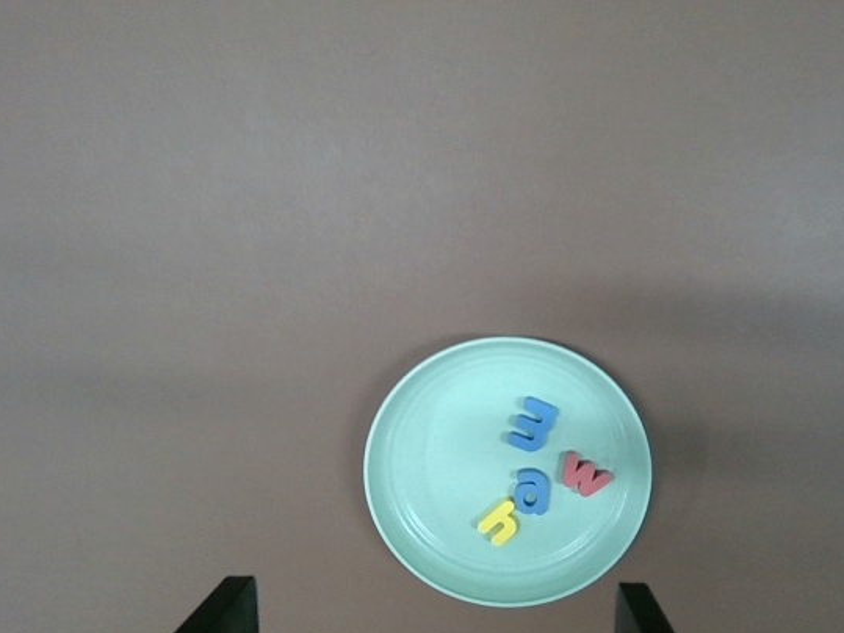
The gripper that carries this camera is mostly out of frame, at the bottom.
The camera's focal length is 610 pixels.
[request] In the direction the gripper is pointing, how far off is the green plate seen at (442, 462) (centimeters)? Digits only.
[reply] 28.0
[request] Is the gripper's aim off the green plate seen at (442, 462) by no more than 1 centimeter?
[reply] No.
